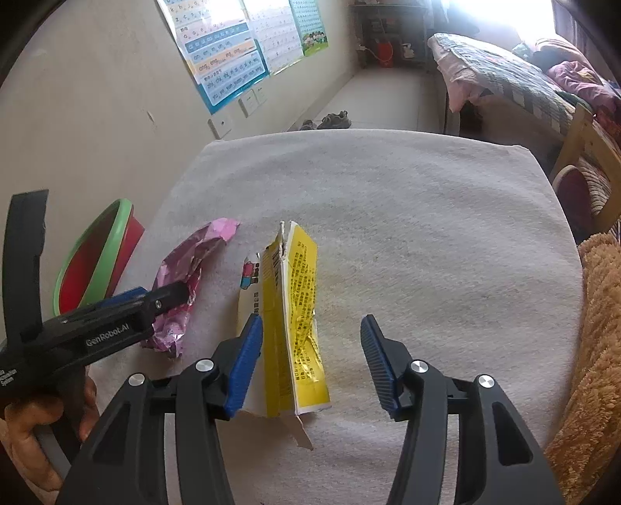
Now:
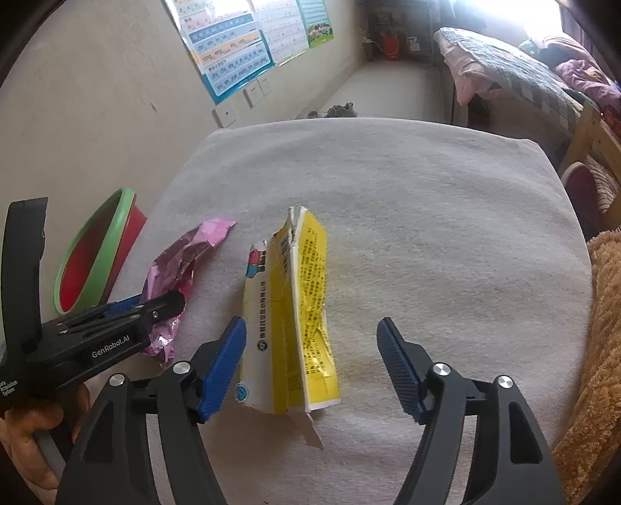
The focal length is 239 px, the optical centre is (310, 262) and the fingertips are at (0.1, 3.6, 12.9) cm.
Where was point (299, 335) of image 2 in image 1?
[289, 343]
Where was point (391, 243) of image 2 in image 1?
[379, 254]
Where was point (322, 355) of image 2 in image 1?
[312, 362]
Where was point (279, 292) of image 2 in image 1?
[271, 303]
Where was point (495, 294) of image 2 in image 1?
[482, 301]
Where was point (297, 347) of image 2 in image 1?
[287, 354]
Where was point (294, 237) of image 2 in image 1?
[284, 251]
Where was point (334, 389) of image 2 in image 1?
[323, 393]
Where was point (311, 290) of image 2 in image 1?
[301, 301]
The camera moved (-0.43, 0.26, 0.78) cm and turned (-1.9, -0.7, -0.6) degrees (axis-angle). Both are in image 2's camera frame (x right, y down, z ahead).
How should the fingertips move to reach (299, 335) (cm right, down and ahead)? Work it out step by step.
In image 1: (289, 343)
Lens distortion: small
With the camera's turn undone = (289, 343) rotated by (1.9, 0.7, 0.6) degrees = (291, 334)
Parallax in x = 291 - 299 = -8 px, too small to triangulate
Estimated depth ≈ 11.4 cm
Right of the camera = (x - centre x) * depth / focal length = (299 - 310) * 11.4 / 239 = -0.5 cm
Down from the camera = (y - centre y) * depth / focal length = (335 - 262) * 11.4 / 239 = 3.5 cm
Offset = (right, down, depth) - fingertips = (-0.5, 3.5, 11.4) - (0.1, 3.6, 12.9) = (-0.6, -0.1, -1.5) cm
Between the fingers? yes
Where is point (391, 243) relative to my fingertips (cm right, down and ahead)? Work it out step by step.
In image 1: (379, 254)
Lens distortion: small
With the camera's turn undone = (379, 254) rotated by (1.9, 0.7, 0.6) degrees = (382, 247)
Parallax in x = 382 - 391 = -9 px, too small to triangulate
Estimated depth ≈ 17.3 cm
Right of the camera ≈ 6.1 cm
Down from the camera ≈ -1.4 cm
Offset = (right, down, depth) - fingertips = (6.1, -1.4, 17.3) - (0.1, 3.6, 12.9) = (6.0, -5.0, 4.4) cm
Between the fingers? no
